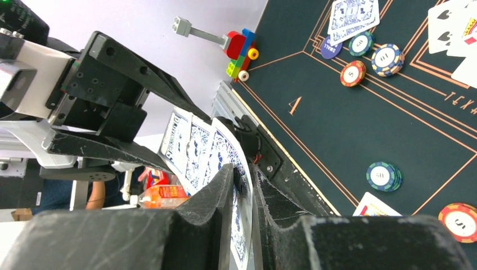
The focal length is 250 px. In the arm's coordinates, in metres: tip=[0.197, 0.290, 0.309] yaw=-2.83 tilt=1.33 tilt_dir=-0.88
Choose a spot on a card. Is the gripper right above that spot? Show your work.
Card: pixel (351, 11)
Going straight down, the gripper lands at: (433, 198)
Gap right in the picture ≈ -0.046 m
Gap up in the picture ≈ 0.321 m
Picture right, in the arm's axes = (cos(yaw), sin(yaw)) = (cos(-2.83), sin(-2.83)) = (-0.952, -0.307)
Picture up, in the arm's axes = (-sin(yaw), cos(yaw)) = (0.307, -0.952)
Move = gap right · picture right + gap up · picture up = -0.046 · (-0.952, -0.307) + 0.321 · (0.307, -0.952) = (0.142, -0.291) m
New position = tip + move = (0.197, 0.290) + (0.142, -0.291) = (0.339, -0.001) m
Distance to move = √(0.142² + (-0.291)²) = 0.324 m
Lined up (within 0.02 m)? 0.324 ≥ 0.02, so no
